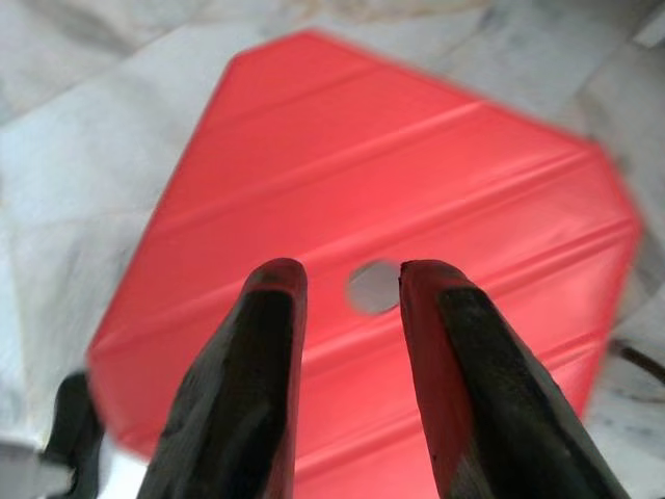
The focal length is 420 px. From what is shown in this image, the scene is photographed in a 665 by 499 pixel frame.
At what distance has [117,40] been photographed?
2.394ft

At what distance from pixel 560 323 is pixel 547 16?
33.40 inches

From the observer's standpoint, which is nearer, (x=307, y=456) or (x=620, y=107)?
(x=307, y=456)

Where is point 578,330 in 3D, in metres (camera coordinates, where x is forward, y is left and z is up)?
(0.229, -0.138, -0.048)

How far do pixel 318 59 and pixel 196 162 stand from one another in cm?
9.6

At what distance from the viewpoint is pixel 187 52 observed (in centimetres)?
72.4

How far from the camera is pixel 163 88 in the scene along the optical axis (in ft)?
2.342

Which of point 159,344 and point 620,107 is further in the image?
point 620,107

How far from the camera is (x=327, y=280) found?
9.02 inches

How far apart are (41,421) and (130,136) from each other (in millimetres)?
466

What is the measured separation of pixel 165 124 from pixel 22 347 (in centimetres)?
42.0

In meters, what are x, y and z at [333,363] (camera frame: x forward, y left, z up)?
(0.223, -0.002, -0.064)

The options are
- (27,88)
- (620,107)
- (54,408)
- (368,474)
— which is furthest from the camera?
(620,107)

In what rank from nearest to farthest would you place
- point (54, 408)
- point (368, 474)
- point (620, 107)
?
point (368, 474) → point (54, 408) → point (620, 107)

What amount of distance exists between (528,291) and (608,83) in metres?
0.837

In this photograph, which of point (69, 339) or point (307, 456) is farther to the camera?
point (69, 339)

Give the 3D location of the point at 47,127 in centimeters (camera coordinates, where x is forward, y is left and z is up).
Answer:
(70.2, 47.7, 19.5)

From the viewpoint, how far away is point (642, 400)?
0.641 metres

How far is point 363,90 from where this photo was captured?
24.8cm

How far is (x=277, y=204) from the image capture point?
23.6 centimetres

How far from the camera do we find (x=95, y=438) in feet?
2.019

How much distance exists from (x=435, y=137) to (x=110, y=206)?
0.605 metres

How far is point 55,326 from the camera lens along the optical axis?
2.132ft
